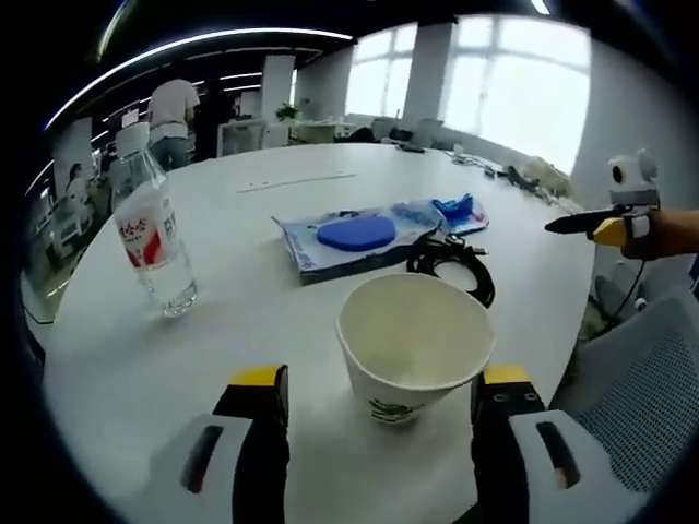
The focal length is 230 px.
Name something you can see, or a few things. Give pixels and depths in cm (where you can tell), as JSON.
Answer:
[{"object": "blue disc", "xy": [354, 237], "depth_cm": 28.3}, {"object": "water bottle", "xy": [152, 235]}, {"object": "white paper cup", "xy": [412, 348], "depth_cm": 14.1}, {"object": "blue tissue pack", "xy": [455, 211], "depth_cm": 38.5}, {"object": "round white table", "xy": [240, 185], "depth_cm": 45.5}, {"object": "black cable coil", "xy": [455, 264]}]

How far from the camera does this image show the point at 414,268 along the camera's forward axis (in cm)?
26.4

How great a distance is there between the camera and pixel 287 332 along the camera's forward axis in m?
0.179

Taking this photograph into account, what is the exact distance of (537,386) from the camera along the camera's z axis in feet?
0.493

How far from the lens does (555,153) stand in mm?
1481

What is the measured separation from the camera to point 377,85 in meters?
2.963

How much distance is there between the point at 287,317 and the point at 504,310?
22.6 centimetres

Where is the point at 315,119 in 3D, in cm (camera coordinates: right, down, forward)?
(-139.3, -361.9, 461.8)

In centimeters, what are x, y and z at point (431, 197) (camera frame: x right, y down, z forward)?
(13.4, -16.3, 49.4)

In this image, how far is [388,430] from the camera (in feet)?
0.410

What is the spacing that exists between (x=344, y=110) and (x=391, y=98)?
4.387 ft

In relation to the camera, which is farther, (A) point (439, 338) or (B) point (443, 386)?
(A) point (439, 338)

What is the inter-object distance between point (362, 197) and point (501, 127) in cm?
239.0

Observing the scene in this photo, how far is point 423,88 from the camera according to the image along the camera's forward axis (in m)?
2.318

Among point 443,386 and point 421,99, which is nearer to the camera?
point 443,386

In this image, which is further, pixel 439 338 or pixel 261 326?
pixel 261 326

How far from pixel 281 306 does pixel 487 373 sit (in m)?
0.177

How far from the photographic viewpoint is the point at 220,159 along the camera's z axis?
70.0 centimetres
